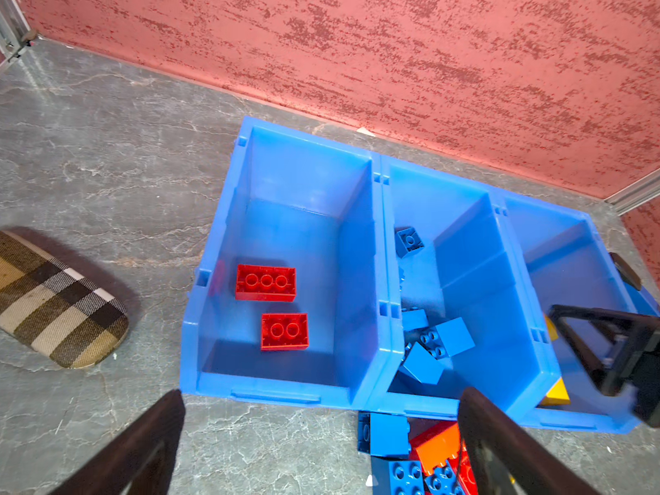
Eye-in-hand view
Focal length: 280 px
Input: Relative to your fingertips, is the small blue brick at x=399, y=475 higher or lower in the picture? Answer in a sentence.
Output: The small blue brick at x=399, y=475 is lower in the picture.
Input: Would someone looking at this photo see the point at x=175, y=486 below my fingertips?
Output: Yes.
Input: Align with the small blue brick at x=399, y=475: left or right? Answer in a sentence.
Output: Horizontally, the small blue brick at x=399, y=475 is offset from the gripper to the right.
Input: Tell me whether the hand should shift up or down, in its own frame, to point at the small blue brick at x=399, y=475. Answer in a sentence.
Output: In the gripper's own frame, the vertical direction toward the small blue brick at x=399, y=475 is down.
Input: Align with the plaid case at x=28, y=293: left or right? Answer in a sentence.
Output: Horizontally, the plaid case at x=28, y=293 is offset from the gripper to the left.
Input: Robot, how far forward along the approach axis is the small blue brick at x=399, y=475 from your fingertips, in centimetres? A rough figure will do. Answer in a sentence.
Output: The forward distance from the fingertips along the gripper's axis to the small blue brick at x=399, y=475 is 7 centimetres.
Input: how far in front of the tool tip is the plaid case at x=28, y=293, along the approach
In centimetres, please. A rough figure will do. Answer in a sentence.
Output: Along where the gripper points, the separation between its tips and the plaid case at x=28, y=293 is 13 centimetres.
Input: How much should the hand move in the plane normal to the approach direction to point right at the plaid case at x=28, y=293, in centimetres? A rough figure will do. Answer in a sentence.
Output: To center the plaid case at x=28, y=293 on the tool axis, the gripper moves 24 centimetres to the left and 5 centimetres down.
